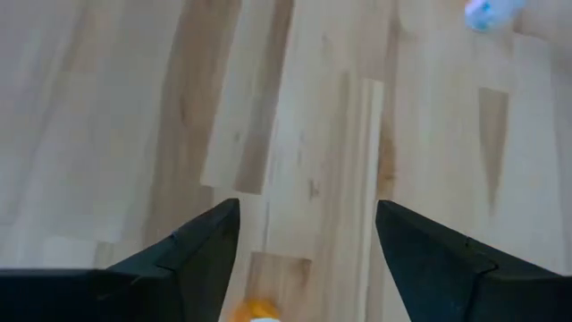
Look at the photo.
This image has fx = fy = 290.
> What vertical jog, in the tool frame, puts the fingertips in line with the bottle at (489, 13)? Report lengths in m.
The gripper's vertical error to the bottle at (489, 13), expressed in its own frame, is 0.095 m up.
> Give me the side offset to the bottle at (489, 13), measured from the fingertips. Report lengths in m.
To be in line with the bottle at (489, 13), the fingertips should slide 0.177 m right.
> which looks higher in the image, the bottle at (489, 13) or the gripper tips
The bottle at (489, 13) is higher in the image.
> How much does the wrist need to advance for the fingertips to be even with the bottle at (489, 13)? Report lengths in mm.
The bottle at (489, 13) lies ahead of the gripper tips, along the gripper axis, by 203 mm.
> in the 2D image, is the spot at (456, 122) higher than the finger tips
Yes.
